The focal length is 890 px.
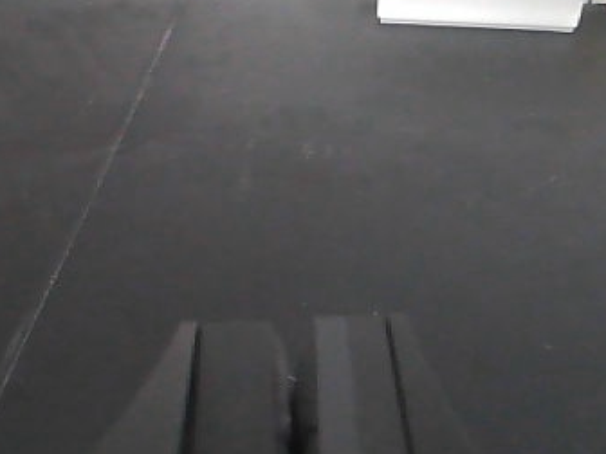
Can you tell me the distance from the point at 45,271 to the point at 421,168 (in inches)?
7.30

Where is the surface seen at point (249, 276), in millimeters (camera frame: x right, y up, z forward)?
(-22, -20, 371)

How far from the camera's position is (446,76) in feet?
1.72

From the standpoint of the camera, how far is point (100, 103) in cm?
48.6

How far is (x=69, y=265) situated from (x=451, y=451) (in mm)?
305

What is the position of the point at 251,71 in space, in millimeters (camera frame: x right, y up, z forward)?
(-30, 92, 522)

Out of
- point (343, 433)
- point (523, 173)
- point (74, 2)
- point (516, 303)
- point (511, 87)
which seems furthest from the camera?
point (74, 2)

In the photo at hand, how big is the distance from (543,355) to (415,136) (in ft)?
0.53

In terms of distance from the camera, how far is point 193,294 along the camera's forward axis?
0.36 m

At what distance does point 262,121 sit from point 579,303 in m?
0.19

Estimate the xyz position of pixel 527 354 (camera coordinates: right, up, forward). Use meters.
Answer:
(0.084, -0.047, 0.341)

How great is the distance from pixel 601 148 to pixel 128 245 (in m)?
0.25

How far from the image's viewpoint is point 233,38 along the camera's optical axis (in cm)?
55.8

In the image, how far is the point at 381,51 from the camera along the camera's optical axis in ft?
1.80

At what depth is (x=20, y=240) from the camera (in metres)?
0.39

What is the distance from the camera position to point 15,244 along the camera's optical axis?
1.258 feet

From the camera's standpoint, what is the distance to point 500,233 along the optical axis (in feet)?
1.31

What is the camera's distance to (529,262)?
1.265 feet

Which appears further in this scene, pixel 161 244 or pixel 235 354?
pixel 161 244

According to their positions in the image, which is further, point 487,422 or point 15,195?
point 15,195

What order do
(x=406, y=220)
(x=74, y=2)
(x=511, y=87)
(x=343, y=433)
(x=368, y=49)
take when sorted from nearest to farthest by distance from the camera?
(x=343, y=433) → (x=406, y=220) → (x=511, y=87) → (x=368, y=49) → (x=74, y=2)

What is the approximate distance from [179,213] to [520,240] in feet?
0.50

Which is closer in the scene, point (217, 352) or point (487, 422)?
point (217, 352)
